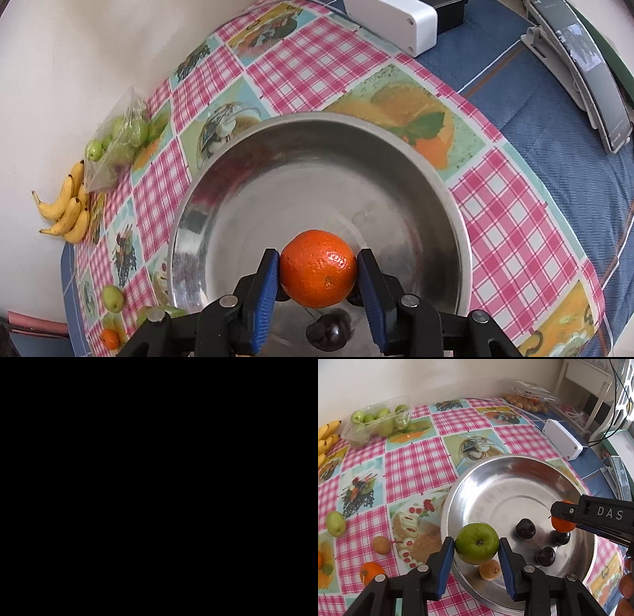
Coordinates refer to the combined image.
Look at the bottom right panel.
**Question:** Need depth of the mandarin at <371, 572> from the camera.
**Answer:** I'd estimate 0.12 m.

**Question:** What's the distance between the mandarin at <371, 572> and the green round fruit at <476, 539>?
**Answer:** Straight line: 0.14 m.

**Question:** Which is nearer to the camera, would you say: the green round fruit at <476, 539> or the steel bowl at <448, 515>?
**Answer:** That would be the green round fruit.

**Question:** Find which of the brown longan at <490, 569> and pixel <457, 390> lies farther from the camera.
**Answer:** Pixel <457, 390> is the farther one.

**Question:** At what distance from the camera does the white box at <562, 439> appear?
**Answer:** The camera is 0.30 m from the white box at <562, 439>.

**Question:** I want to know how far pixel <494, 584> is from the camera.
**Answer:** Its depth is about 0.15 m.

**Question:** Is pixel <516, 419> farther from the camera than pixel <480, 503>, or is it the other way around?
**Answer:** Pixel <516, 419>, I'd say.

**Question:** Not the pixel distance, the real one: how far is the brown longan at <490, 569> from the steel bowl at <448, 515>?
**Answer:** Somewhere around 0.08 m.

